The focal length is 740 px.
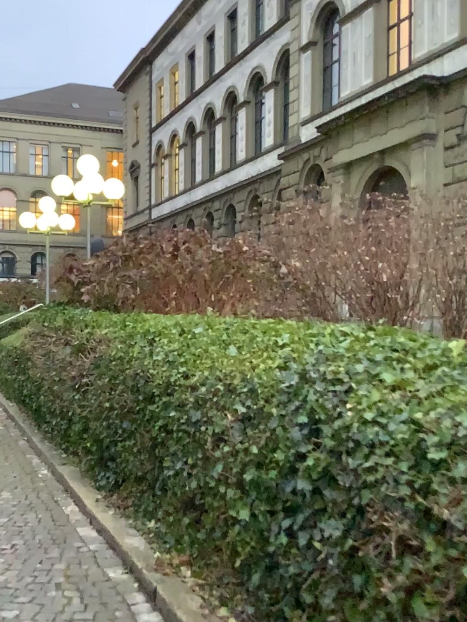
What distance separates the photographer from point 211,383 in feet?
13.5

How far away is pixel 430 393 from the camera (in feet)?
8.84

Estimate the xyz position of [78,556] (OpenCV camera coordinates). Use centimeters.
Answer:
(-91, 146, 433)

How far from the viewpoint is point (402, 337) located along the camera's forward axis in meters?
3.42

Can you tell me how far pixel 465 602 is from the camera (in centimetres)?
208

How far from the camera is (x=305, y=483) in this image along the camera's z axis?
118 inches

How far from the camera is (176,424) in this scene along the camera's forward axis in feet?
14.4

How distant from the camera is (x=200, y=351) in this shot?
4640 mm

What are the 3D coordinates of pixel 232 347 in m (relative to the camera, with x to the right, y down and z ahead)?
(-0.01, 0.22, 4.35)

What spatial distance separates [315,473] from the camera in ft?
9.73

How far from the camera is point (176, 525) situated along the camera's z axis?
4189 mm

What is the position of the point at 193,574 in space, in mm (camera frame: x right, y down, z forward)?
(-204, 1353, 3772)
